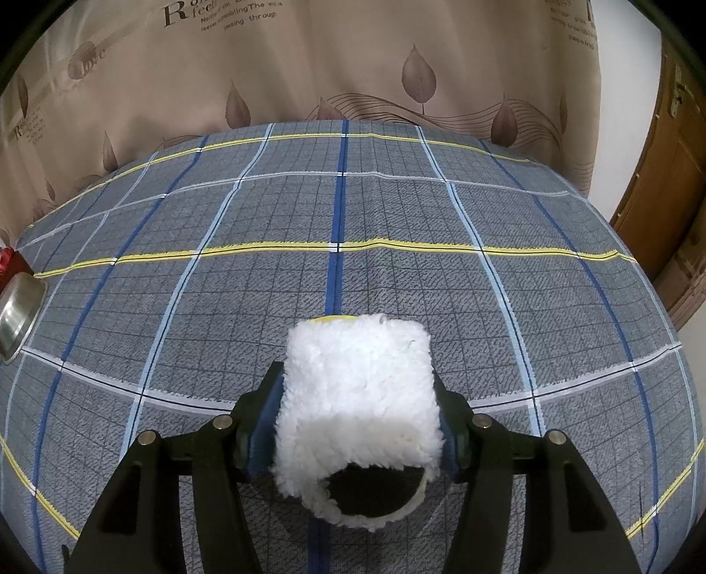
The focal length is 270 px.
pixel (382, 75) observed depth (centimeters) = 28
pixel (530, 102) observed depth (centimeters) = 28
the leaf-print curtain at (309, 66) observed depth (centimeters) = 27
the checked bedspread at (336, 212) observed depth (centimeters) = 20
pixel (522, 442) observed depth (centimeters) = 7
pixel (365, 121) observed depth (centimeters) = 33
